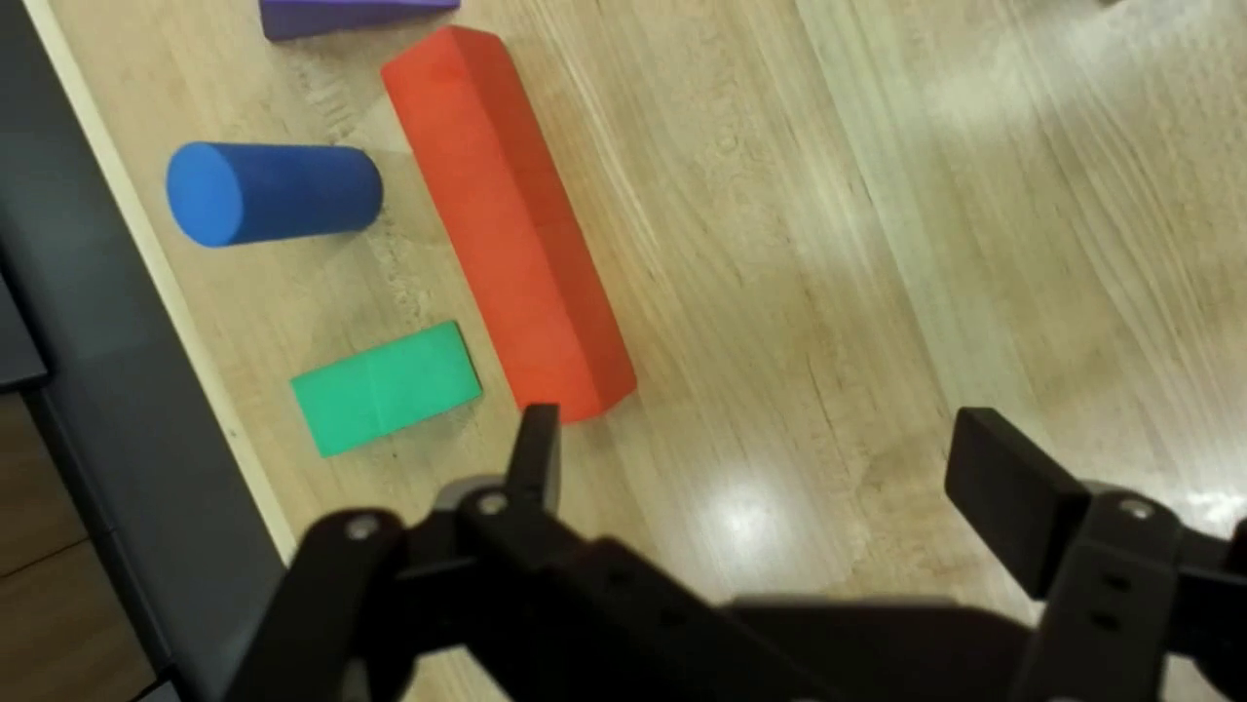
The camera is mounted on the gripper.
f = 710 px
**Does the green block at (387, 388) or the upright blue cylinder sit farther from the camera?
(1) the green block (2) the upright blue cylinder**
1

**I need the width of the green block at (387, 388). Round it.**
0.04 metres

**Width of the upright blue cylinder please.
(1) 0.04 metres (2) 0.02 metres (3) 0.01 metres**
1

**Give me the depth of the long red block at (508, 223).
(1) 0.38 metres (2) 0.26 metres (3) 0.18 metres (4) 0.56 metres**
2

